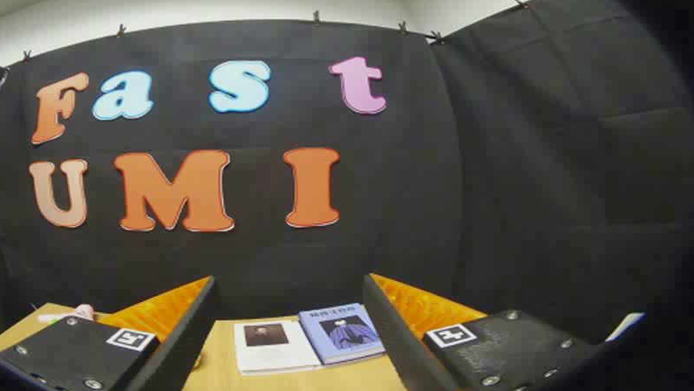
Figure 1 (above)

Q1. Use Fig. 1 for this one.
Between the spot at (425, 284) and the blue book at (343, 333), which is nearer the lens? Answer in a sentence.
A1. Comparing how far the blue book at (343, 333) and the spot at (425, 284) are from the camera, the nearer is the blue book at (343, 333).

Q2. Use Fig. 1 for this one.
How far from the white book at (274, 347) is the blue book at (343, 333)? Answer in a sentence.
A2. The Euclidean distance from the blue book at (343, 333) to the white book at (274, 347) measures 19.4 centimeters.

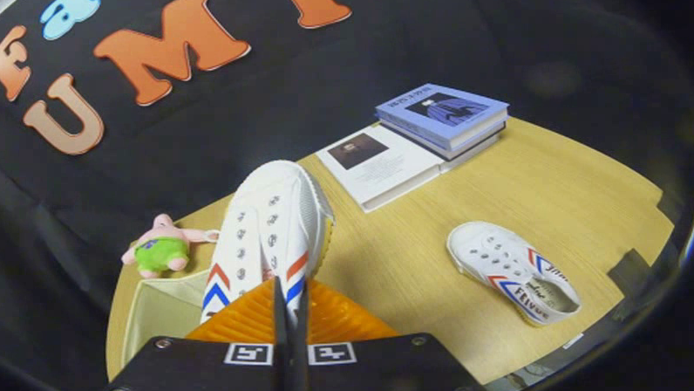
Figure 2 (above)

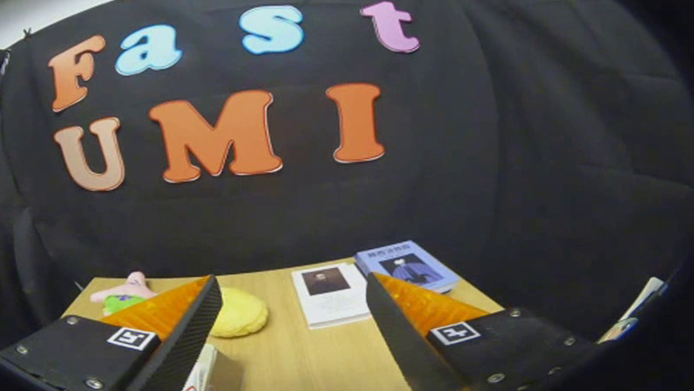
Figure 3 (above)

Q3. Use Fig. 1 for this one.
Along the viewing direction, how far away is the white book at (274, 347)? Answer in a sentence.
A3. The white book at (274, 347) sits 66.9 centimeters from the camera.

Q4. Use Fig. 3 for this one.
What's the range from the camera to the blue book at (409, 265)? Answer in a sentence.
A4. The range from the camera to the blue book at (409, 265) is 77.3 centimeters.

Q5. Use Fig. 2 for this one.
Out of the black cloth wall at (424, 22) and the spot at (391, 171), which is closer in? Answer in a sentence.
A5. Comparing the black cloth wall at (424, 22) with the spot at (391, 171), the nearer to the camera is the spot at (391, 171).

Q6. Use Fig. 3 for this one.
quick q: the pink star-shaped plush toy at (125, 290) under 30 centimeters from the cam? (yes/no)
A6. no

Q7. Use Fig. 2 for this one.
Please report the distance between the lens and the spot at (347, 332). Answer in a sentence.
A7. Looking through the camera, the spot at (347, 332) is about 9.2 centimeters away.

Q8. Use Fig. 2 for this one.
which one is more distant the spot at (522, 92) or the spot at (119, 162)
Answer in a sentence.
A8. Measured from the camera, the farther of the spot at (522, 92) and the spot at (119, 162) is the spot at (522, 92).

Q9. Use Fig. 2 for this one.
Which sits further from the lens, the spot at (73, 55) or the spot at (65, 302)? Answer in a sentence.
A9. Of the spot at (65, 302) and the spot at (73, 55), the one farther from the camera is the spot at (65, 302).

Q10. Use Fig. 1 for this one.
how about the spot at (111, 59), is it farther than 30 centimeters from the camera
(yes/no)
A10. yes

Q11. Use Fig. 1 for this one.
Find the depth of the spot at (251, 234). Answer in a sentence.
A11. The estimated depth of the spot at (251, 234) from the camera is 85.4 centimeters.

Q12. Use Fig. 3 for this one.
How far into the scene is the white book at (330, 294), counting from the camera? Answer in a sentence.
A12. The distance from the camera to the white book at (330, 294) is 73.5 centimeters.

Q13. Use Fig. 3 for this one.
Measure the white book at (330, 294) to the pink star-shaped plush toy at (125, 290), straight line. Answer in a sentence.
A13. The direct distance between the white book at (330, 294) and the pink star-shaped plush toy at (125, 290) works out to 60.3 centimeters.

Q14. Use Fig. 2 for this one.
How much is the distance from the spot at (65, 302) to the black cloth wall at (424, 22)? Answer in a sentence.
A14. The black cloth wall at (424, 22) lies at a distance from the spot at (65, 302) of about 175.2 centimeters.

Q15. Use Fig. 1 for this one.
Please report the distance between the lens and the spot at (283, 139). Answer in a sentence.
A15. Relative to the camera, the spot at (283, 139) sits at a depth of 88.7 centimeters.

